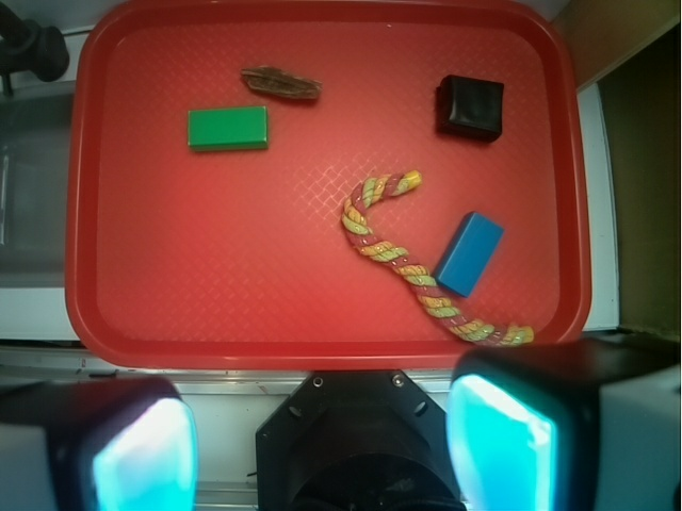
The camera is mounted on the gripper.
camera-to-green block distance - 26.5 centimetres
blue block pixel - (471,253)
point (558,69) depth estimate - 27.2 centimetres
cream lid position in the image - cream lid not found
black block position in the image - (471,108)
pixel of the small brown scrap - (280,81)
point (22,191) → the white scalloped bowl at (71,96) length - white scalloped bowl not visible
